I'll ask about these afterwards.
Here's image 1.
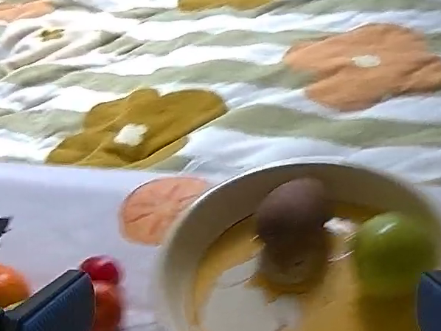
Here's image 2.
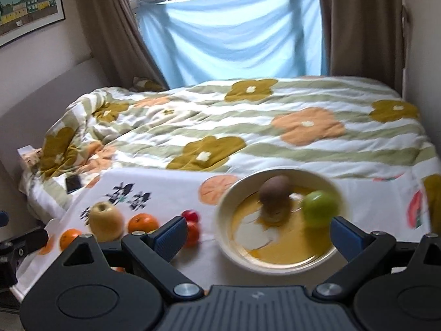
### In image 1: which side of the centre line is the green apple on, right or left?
Right.

